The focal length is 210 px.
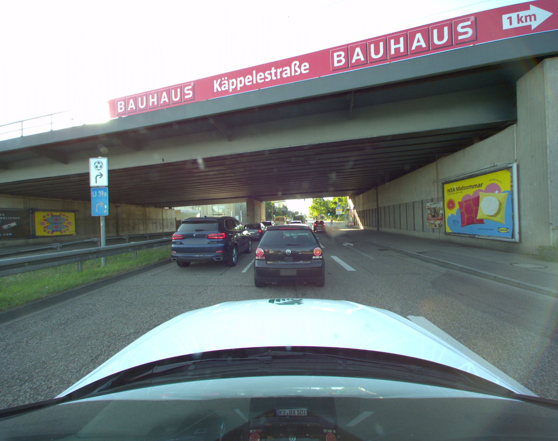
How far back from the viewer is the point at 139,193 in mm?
22723

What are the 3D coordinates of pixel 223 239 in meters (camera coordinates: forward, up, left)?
(6.55, -0.64, 1.88)

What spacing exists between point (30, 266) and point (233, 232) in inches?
182

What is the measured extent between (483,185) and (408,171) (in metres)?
8.29

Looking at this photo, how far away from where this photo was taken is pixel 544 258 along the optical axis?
604cm

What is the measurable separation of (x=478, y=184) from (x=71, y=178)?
80.0ft

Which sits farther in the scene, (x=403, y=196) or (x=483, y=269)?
(x=403, y=196)

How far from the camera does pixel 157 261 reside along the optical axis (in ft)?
24.7

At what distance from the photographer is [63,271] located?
5.77m

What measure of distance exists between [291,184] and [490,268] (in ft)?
53.9

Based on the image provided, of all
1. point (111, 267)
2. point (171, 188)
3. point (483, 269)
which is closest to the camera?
point (483, 269)

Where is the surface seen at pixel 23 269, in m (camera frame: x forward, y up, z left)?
(4.06, -0.96, 5.04)

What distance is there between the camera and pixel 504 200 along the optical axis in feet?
25.3

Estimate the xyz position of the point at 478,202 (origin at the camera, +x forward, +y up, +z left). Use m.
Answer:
(8.92, 0.71, -8.35)

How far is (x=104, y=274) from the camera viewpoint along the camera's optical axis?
18.3ft

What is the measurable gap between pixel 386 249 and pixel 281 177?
9529 millimetres

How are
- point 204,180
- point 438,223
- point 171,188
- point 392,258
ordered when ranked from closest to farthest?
1. point 392,258
2. point 438,223
3. point 204,180
4. point 171,188

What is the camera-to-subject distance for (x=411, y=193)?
14.6m

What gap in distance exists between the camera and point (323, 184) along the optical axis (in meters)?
21.3

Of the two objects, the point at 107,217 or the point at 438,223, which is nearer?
the point at 438,223

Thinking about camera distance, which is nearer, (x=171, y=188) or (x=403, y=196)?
(x=403, y=196)

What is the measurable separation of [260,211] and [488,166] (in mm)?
29474

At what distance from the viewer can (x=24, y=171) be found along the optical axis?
1522 centimetres
